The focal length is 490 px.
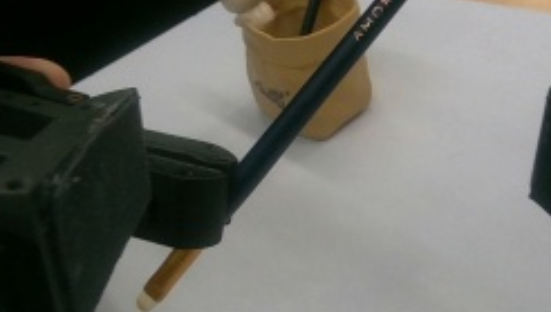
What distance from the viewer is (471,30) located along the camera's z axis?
369 millimetres

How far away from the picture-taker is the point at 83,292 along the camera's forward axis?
73 mm

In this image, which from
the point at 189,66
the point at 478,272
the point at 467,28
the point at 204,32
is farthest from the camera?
the point at 204,32

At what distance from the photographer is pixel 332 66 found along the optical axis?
0.397 ft

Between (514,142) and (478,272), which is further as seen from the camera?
(514,142)

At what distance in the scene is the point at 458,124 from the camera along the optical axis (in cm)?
29.5

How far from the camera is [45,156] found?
72 mm

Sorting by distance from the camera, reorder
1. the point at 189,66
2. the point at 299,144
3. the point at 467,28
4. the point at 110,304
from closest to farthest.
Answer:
the point at 110,304 → the point at 299,144 → the point at 467,28 → the point at 189,66

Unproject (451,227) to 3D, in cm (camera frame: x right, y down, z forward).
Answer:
(8.9, 3.6, 24.2)

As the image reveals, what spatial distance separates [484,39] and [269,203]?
0.210 meters

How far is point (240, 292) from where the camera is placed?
0.247m

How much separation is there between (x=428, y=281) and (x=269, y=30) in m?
0.185

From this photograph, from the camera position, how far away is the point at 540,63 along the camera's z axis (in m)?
0.318

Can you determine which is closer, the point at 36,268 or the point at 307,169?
the point at 36,268

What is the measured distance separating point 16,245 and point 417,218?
216 mm

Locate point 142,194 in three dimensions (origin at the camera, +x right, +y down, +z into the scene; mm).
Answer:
(-25, 7, 96)

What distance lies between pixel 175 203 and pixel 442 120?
219mm

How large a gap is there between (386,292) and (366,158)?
92mm

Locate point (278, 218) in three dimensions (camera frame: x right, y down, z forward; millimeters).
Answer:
(2, 35, 276)

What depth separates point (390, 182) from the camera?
274 mm

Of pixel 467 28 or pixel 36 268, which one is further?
pixel 467 28

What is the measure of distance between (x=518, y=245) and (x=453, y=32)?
0.205 metres

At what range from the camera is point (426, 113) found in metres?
0.311
